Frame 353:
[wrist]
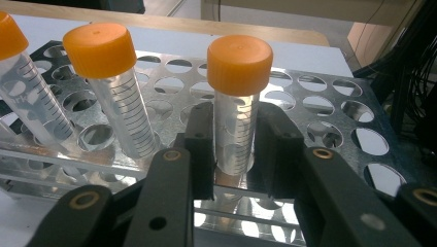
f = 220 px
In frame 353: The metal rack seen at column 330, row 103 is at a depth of 144 mm.
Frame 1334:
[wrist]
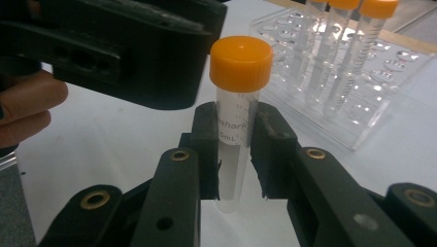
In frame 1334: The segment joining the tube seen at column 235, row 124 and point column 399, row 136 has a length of 228 mm.
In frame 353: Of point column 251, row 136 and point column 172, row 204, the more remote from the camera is point column 251, row 136.
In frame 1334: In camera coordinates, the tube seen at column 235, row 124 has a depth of 79 mm.
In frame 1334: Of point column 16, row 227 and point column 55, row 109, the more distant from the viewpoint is point column 55, row 109.
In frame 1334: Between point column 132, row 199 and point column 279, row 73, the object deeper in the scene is point column 279, row 73.
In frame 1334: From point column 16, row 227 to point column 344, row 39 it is 291 mm.
